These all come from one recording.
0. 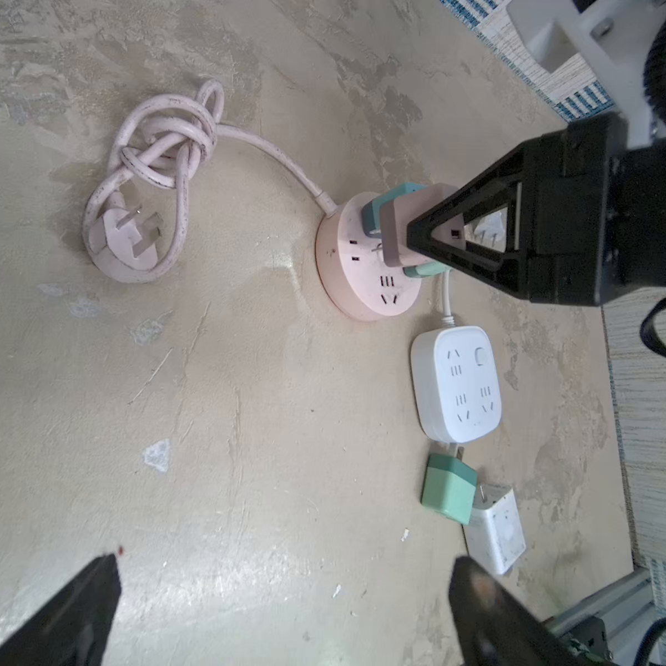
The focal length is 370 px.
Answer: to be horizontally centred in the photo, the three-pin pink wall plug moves right.
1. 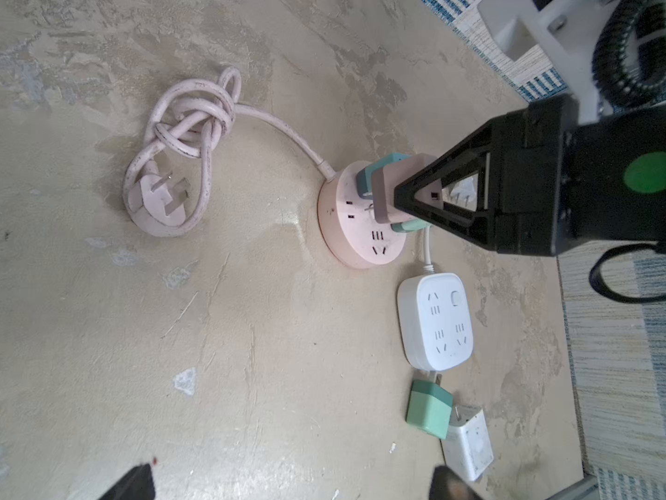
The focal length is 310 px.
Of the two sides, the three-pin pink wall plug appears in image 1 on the left.
